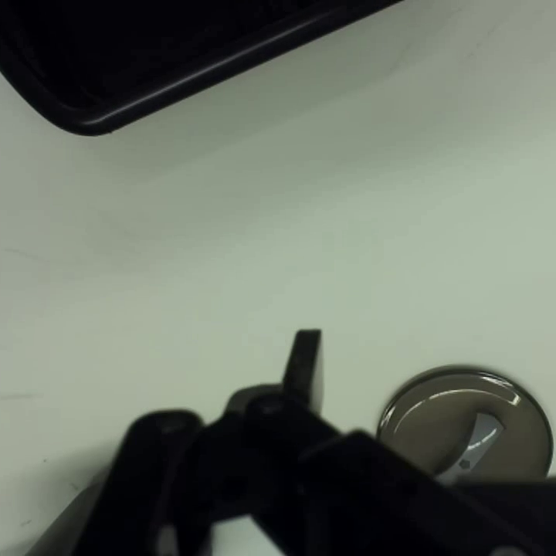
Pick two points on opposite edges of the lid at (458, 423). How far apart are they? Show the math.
Physical size ≈ 10.8 cm
Opposite edges: (376, 427), (548, 419)
Size in pixels = √((548 − 376)² + (427 − 419)²) = 172 px
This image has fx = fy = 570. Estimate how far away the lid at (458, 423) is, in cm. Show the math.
Distance = focal length × physical size ÷ size in pixels = 570 × 10.8 ÷ 172 = 35.8 cm
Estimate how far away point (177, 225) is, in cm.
34.5
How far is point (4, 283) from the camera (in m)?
0.37
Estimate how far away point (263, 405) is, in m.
0.12
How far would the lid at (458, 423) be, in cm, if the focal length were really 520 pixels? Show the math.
Distance = focal length × physical size ÷ size in pixels = 520 × 10.8 ÷ 172 = 32.7 cm
